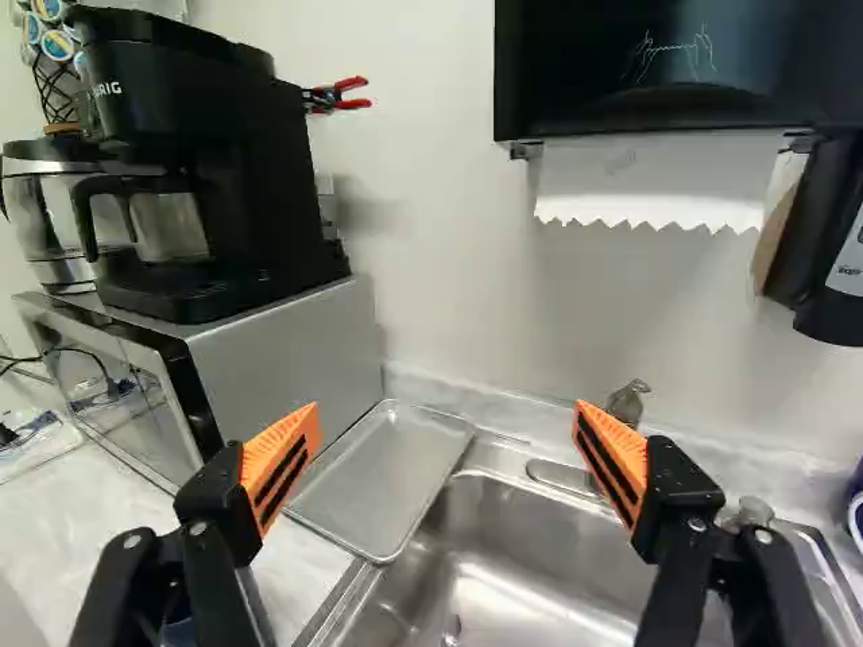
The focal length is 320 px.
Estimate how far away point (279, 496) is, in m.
0.140
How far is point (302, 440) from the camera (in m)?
0.162
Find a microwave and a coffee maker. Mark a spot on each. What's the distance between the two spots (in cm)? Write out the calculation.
Microwave: at (163, 391), depth ≈ 36.7 cm
Coffee maker: at (202, 128), depth ≈ 36.5 cm
Gap in the image plane ≈ 30.7 cm
Depth gap = 36.7 - 36.5 = 0.2 cm
Distance = √(gap in the image plane² + depth gap²) = √(30.7² + 0.2²) = 30.7 cm
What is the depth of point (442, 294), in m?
0.663
